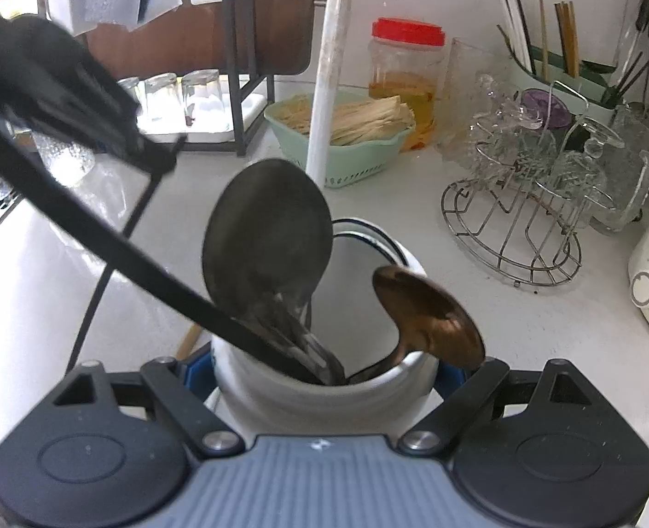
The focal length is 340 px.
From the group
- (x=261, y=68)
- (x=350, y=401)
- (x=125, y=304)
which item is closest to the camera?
(x=350, y=401)

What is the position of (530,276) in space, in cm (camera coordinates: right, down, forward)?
(19.0, 1.2, 27.1)

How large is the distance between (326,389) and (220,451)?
0.032m

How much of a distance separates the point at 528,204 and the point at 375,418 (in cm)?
35.9

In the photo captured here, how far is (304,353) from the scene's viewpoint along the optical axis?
0.267 feet

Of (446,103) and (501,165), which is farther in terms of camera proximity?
(446,103)

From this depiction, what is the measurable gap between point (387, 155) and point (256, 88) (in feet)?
0.921

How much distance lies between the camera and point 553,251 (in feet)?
0.966

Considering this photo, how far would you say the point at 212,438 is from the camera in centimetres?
5.4

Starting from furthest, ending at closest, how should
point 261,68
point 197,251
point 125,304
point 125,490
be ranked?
point 261,68 > point 197,251 > point 125,304 > point 125,490

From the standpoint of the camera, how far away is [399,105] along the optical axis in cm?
29.4

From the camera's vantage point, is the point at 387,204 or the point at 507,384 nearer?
the point at 507,384

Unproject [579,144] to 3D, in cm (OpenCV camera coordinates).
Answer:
(26.5, -12.3, 26.3)

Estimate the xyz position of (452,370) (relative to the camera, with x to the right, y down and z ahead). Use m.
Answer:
(0.037, 0.031, 0.091)

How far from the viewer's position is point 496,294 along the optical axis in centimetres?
25.9

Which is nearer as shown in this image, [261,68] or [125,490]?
[125,490]

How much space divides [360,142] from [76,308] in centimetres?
29.7

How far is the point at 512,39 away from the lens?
0.944ft

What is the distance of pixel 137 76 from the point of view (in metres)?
0.395

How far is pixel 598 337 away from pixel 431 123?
327 mm

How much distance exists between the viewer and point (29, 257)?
0.866ft

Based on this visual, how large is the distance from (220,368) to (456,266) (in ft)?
0.791

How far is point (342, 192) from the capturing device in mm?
343
